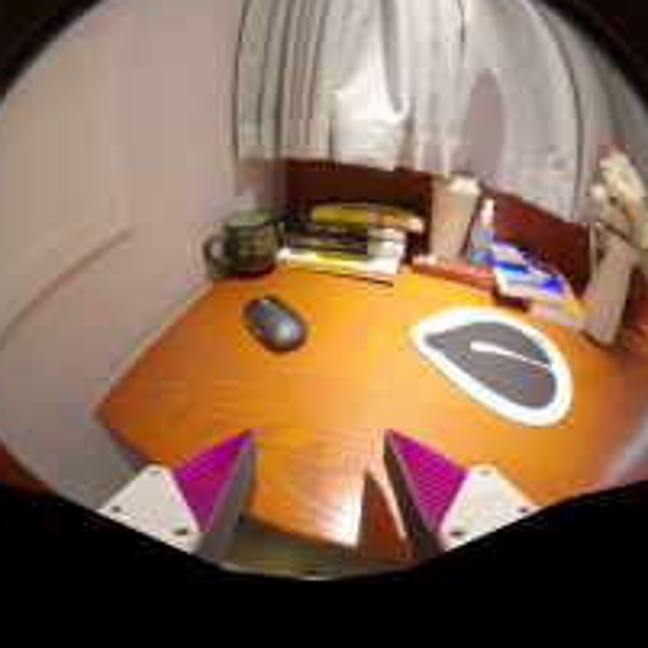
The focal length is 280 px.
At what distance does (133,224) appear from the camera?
0.269 m

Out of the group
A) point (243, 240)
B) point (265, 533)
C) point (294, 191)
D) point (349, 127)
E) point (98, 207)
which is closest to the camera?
point (98, 207)

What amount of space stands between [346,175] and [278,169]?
15.6 cm

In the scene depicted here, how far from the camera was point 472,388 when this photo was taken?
0.289 m

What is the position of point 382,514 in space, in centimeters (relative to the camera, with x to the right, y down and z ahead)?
(4.9, 15.6, 18.9)

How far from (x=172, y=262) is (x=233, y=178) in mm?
198

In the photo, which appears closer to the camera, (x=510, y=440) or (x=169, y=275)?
(x=510, y=440)

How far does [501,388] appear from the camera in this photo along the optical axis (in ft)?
0.934

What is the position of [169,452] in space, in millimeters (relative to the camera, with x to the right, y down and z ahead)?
(-149, 125, 222)

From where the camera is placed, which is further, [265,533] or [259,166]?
[265,533]

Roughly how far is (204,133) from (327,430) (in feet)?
1.440

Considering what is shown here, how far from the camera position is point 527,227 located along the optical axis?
49.1 centimetres

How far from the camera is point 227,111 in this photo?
1.144 ft

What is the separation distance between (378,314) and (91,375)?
39.1 cm

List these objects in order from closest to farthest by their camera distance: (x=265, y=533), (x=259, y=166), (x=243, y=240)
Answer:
(x=243, y=240) → (x=259, y=166) → (x=265, y=533)

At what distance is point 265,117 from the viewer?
1.306 feet

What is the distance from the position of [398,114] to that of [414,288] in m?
0.281

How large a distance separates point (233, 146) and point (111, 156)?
0.845ft

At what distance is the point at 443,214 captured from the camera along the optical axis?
0.448m

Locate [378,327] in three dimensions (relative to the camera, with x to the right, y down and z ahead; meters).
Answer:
(0.074, 0.004, 0.375)

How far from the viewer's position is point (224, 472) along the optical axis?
0.104 metres

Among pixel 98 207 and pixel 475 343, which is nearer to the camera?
pixel 98 207

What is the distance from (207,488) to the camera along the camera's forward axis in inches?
3.49
